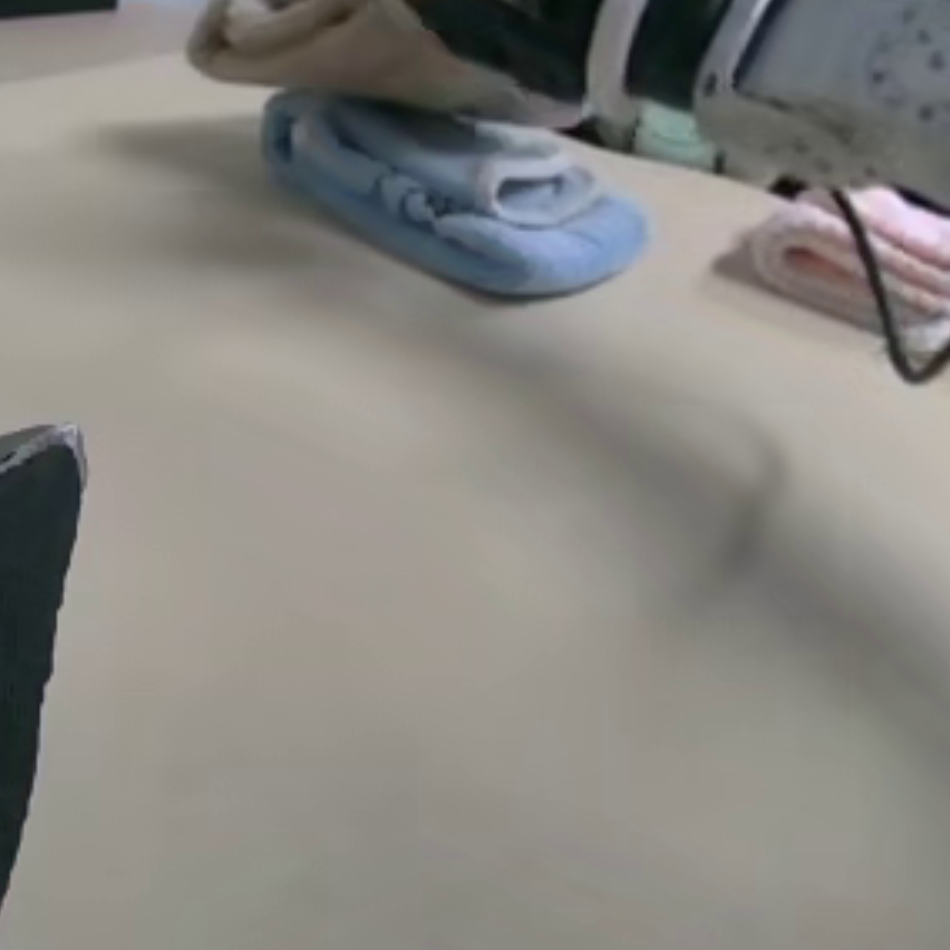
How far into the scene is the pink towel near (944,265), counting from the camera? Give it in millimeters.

614 mm

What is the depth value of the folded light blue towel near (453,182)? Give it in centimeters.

56.7 cm

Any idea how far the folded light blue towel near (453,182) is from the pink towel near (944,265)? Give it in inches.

9.4 in

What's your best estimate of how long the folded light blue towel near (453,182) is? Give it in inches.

7.0 in

